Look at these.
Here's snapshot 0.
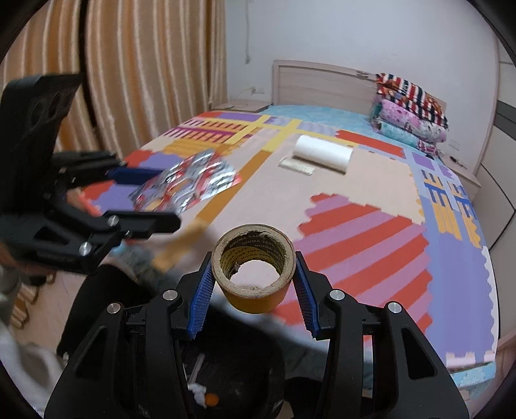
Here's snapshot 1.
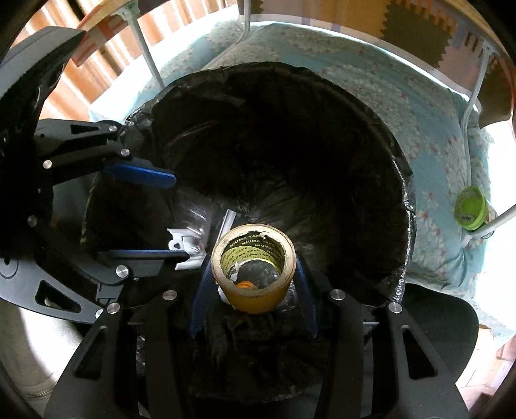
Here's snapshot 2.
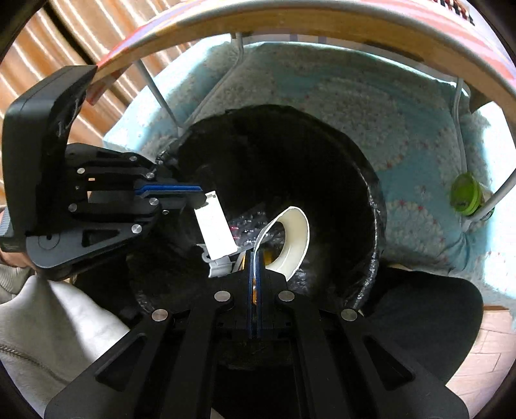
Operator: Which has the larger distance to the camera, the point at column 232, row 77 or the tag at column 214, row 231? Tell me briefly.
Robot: That would be the point at column 232, row 77.
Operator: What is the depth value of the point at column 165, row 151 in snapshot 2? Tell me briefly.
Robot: 7.4in from the camera.
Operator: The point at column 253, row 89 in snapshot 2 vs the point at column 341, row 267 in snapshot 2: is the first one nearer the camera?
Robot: nope
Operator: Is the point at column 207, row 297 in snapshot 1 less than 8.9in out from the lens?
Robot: yep
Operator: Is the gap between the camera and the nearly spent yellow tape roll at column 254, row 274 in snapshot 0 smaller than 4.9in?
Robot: nope
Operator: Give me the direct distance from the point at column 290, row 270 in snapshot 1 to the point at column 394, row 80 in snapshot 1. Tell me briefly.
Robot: Straight line: 17.8in.
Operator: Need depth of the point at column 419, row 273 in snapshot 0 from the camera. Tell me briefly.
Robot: The depth is 6.5in.
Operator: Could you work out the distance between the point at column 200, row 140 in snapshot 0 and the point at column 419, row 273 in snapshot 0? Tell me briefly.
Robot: roughly 18.6in
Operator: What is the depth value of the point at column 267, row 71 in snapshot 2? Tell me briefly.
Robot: Estimated at 16.4in.
